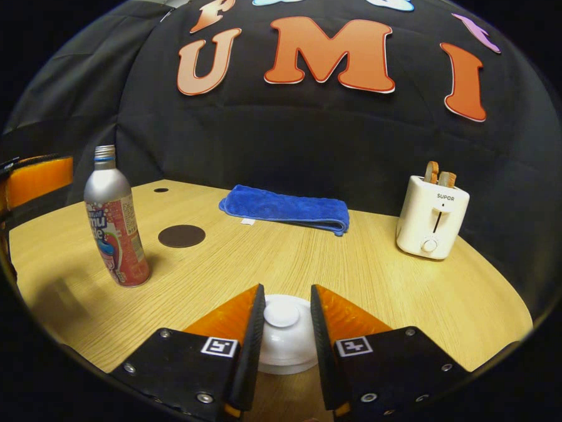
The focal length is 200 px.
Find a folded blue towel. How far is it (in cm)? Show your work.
Position in the image: (286, 207)
Edges: (226, 196), (349, 219)
Size in pixels = √((349 − 226)² + (219 − 196)²) = 125 px
Actual size ≈ 34.1 cm
Depth = focal length × actual size / size in pixels = 200 × 34.1 / 125 = 54.6 cm
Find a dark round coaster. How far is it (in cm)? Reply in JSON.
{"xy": [182, 236], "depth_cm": 36.8}
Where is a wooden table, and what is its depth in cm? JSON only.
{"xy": [270, 265], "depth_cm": 30.8}
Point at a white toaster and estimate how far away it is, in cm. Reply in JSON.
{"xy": [432, 216], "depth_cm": 29.5}
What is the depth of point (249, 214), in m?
0.497
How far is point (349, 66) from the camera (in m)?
0.398
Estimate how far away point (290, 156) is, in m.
0.562
